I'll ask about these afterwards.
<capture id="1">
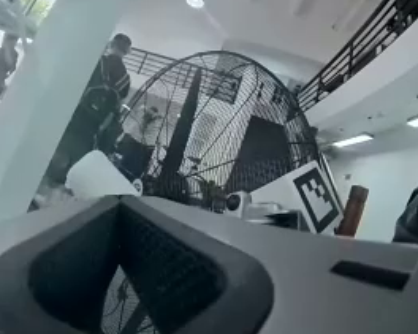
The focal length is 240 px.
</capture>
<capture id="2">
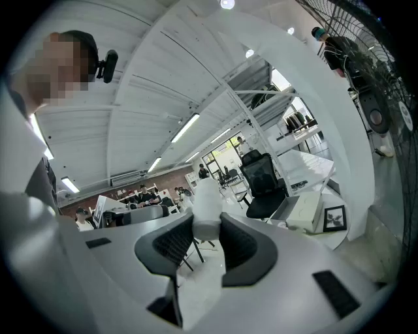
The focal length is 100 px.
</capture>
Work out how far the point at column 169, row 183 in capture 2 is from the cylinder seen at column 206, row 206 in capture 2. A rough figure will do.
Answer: 5.9m
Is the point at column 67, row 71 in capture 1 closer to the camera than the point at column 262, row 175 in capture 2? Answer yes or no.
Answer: yes
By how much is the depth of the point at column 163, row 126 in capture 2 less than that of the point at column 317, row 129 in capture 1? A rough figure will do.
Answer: 2.1m
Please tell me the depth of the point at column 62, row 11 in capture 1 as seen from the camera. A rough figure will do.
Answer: 0.7m
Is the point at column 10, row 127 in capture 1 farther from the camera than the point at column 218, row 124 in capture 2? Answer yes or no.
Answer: no
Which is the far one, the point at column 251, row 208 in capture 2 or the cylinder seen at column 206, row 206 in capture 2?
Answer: the point at column 251, row 208 in capture 2
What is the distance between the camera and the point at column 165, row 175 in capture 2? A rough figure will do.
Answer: 5.5m
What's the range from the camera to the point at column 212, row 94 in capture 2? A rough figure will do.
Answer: 2.4m
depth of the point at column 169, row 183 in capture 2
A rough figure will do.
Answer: 5.4m
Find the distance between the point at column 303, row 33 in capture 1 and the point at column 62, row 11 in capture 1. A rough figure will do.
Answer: 5.8m
